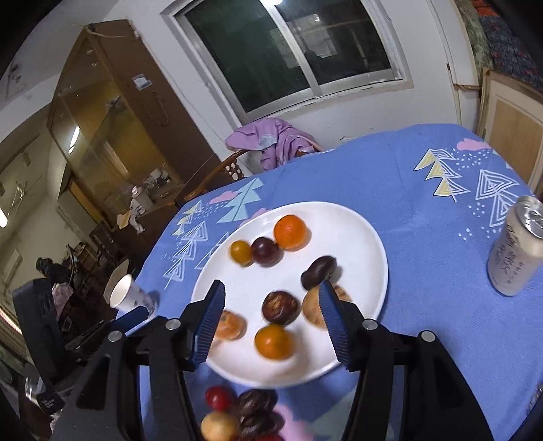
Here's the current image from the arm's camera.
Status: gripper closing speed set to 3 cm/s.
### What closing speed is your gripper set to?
My gripper's closing speed is set to 3 cm/s.

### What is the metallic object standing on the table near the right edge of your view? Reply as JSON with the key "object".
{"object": "can"}

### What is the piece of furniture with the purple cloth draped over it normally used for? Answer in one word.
Sitting

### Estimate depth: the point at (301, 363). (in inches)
6.8 inches.

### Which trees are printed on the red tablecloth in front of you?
The tablecloth is blue rather than red, and it has triangular, stylised trees printed on it.

